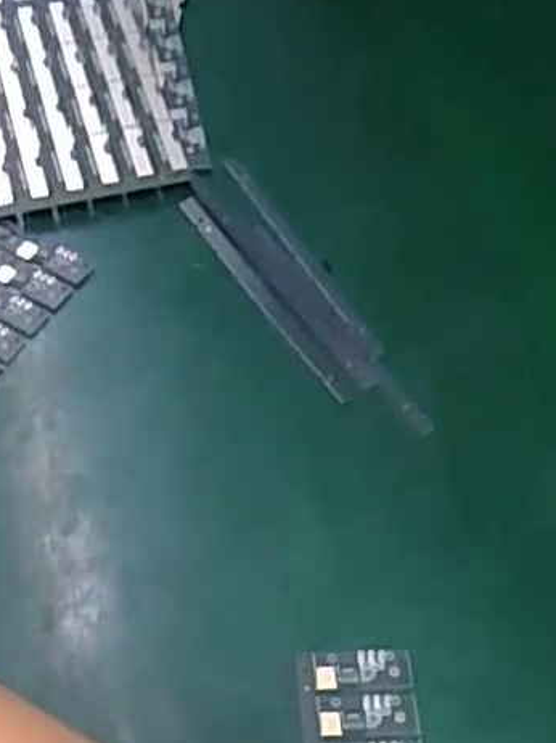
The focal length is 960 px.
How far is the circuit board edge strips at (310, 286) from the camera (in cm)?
31.4
